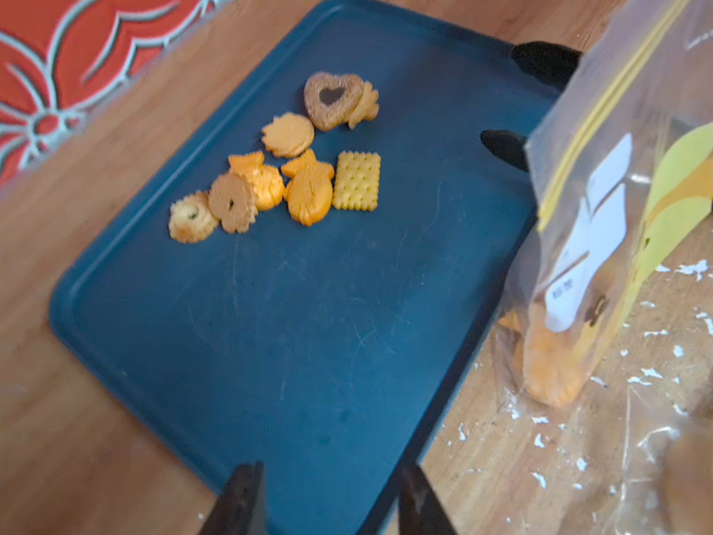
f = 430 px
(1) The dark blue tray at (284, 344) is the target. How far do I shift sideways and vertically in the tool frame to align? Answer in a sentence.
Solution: Move the gripper 0.031 m left and 0.091 m down.
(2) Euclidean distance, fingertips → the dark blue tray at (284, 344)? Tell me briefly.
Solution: 0.183 m away.
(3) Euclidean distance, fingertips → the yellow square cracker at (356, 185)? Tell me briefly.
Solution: 0.238 m away.
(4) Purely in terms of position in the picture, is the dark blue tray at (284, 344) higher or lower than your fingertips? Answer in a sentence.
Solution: The dark blue tray at (284, 344) is higher in the picture.
